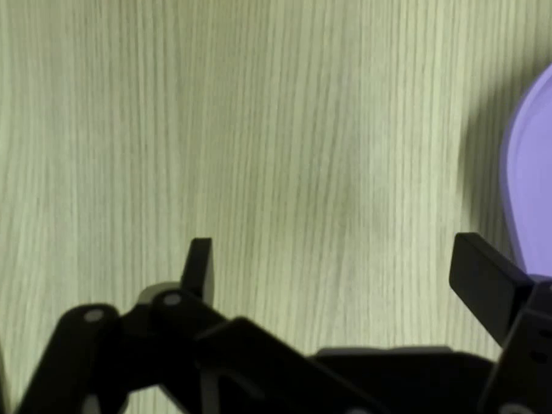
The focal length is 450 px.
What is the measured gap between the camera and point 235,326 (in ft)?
0.313

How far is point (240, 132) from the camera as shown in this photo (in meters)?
0.236

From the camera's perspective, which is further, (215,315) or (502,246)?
(502,246)

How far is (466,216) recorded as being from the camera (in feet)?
0.801

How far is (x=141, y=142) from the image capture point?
234 mm

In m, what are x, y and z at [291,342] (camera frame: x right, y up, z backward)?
(0.008, -0.075, -0.247)

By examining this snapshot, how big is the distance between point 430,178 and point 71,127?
0.193 meters

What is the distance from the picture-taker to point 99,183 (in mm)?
235

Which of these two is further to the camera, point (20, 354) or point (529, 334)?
point (20, 354)

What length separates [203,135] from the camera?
0.236m

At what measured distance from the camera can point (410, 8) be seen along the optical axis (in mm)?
234

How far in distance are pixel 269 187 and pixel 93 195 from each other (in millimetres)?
95

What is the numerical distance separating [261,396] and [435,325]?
0.194m

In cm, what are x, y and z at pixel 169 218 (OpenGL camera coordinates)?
(-5.8, -0.6, -23.9)

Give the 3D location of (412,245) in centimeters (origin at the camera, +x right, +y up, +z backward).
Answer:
(7.3, -2.1, -24.4)

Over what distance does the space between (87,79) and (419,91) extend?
6.88 inches

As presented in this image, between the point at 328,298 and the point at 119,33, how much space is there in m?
0.180

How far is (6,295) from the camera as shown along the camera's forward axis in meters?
0.238

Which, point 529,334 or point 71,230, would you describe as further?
point 71,230

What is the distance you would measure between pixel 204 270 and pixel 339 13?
0.165 m

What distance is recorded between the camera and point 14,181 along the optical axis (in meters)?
0.234
